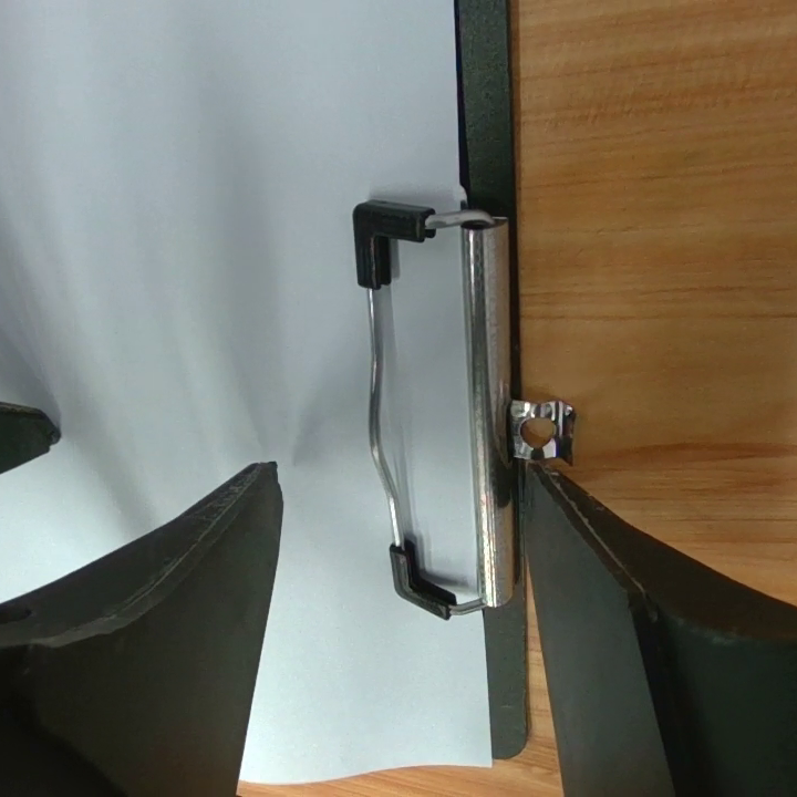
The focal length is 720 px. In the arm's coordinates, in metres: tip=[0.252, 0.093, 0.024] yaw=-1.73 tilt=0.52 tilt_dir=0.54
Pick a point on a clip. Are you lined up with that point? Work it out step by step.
Clip: pixel (492, 415)
Spot straight below the gripper: (418, 448)
Offset right in the picture ≈ 0.019 m
Offset up in the picture ≈ 0.015 m
Picture right, in the arm's axes = (cos(yaw), sin(yaw)) = (cos(-1.73), sin(-1.73)) = (-0.159, -0.987)
Picture up, in the arm's axes = (-sin(yaw), cos(yaw)) = (0.987, -0.159)
Move = offset right × picture right + offset up × picture up = 0.019 × (-0.159, -0.987) + 0.015 × (0.987, -0.159) = (0.012, -0.021) m
New position = tip + move = (0.252, 0.093) + (0.012, -0.021) = (0.264, 0.072) m
Distance to move = √(0.012² + (-0.021)²) = 0.024 m
Lined up (within 0.02 m)? 0.024 ≥ 0.02, so no
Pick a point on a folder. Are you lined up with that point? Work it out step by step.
Folder: pixel (485, 101)
Spot straight below the gripper: (418, 448)
Offset right in the picture ≈ 0.014 m
Offset up in the picture ≈ 0.073 m
Picture right, in the arm's axes = (cos(yaw), sin(yaw)) = (cos(-1.73), sin(-1.73)) = (-0.159, -0.987)
Picture up, in the arm's axes = (-sin(yaw), cos(yaw)) = (0.987, -0.159)
Move = offset right × picture right + offset up × picture up = 0.014 × (-0.159, -0.987) + 0.073 × (0.987, -0.159) = (0.070, -0.025) m
New position = tip + move = (0.252, 0.093) + (0.070, -0.025) = (0.322, 0.068) m
Distance to move = √(0.070² + (-0.025)²) = 0.074 m
Lined up (within 0.02 m)? 0.074 ≥ 0.02, so no
